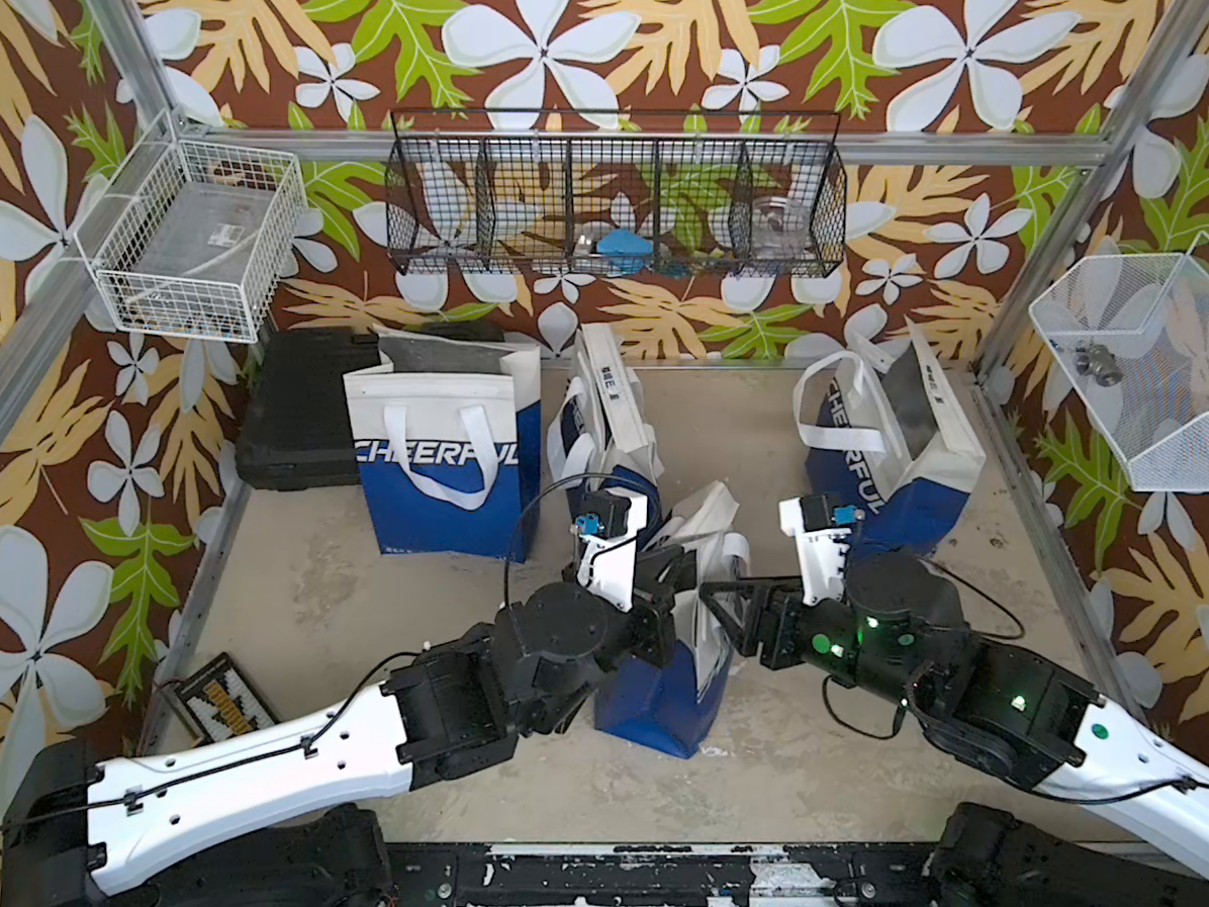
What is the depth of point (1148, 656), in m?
0.911
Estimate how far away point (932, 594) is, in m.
0.501
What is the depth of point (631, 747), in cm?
85.2
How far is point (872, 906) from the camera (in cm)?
75.4
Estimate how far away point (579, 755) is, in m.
0.850
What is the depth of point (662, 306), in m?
1.181
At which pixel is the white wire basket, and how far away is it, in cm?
(194, 255), 85.8 cm
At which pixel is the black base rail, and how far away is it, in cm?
(427, 887), 75.6 cm
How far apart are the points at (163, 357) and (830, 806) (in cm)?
96.7
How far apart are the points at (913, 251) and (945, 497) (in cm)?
43.2
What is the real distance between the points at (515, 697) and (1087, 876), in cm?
49.9
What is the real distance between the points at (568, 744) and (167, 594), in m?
0.558
